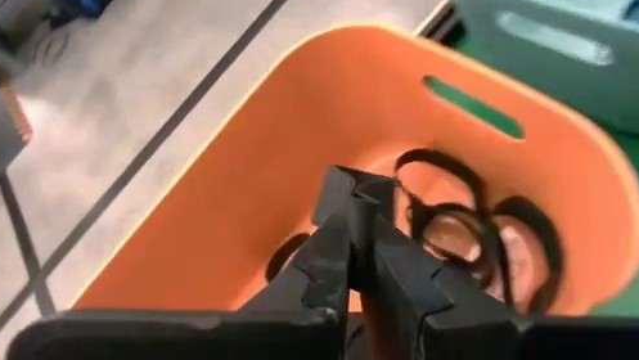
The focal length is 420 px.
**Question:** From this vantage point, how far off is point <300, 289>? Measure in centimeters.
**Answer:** Approx. 6.6 cm

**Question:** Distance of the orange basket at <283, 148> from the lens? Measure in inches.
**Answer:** Approx. 10.5 in

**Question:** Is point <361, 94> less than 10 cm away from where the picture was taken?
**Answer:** No

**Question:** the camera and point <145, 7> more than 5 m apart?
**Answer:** No

